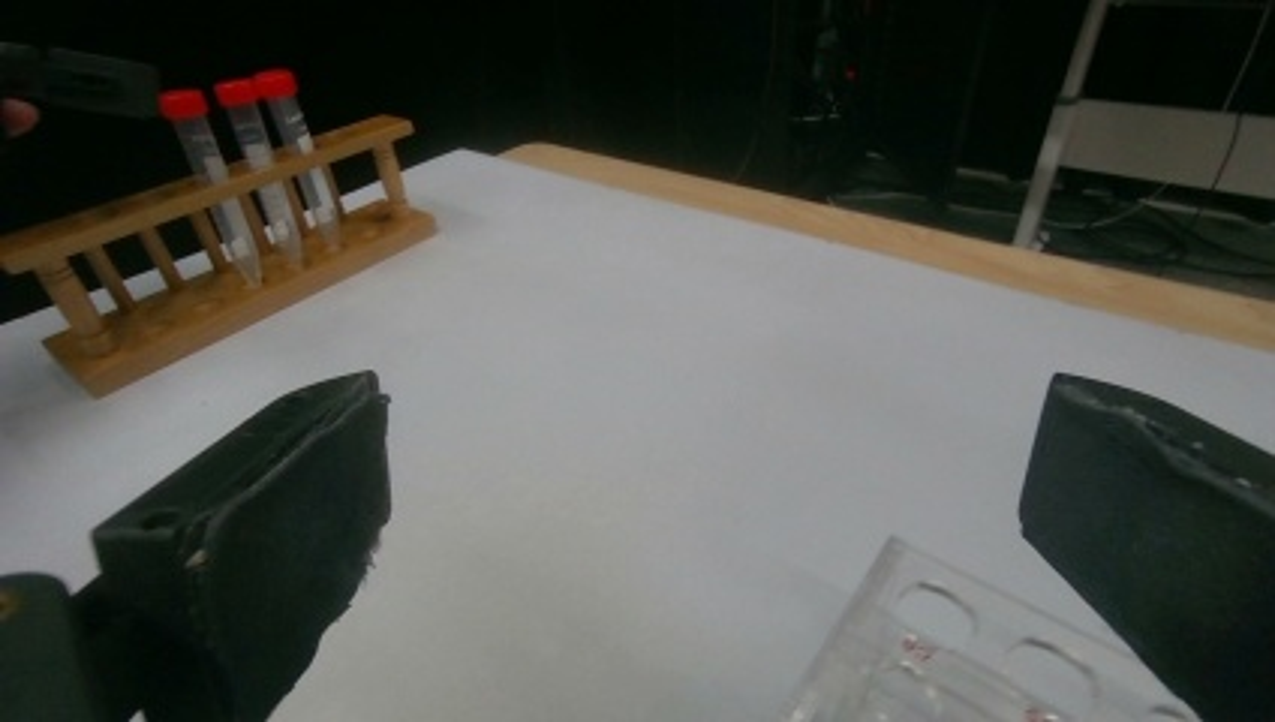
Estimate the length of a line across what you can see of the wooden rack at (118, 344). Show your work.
Actual size ≈ 21.7 cm
Opposite edges: (63, 312), (407, 203)
Size in the image = √((407 - 63)² + (312 - 203)²) = 361 px
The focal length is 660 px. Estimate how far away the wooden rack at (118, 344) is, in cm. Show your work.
Distance from the camera = focal length × actual size / size in the image = 660 × 21.7 / 361 = 39.7 cm
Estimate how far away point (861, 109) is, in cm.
200.1
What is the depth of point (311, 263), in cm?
44.1
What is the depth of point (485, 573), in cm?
25.1
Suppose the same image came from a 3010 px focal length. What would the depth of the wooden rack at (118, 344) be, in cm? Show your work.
Distance from the camera = focal length × actual size / size in the image = 3010 × 21.7 / 361 = 180.9 cm
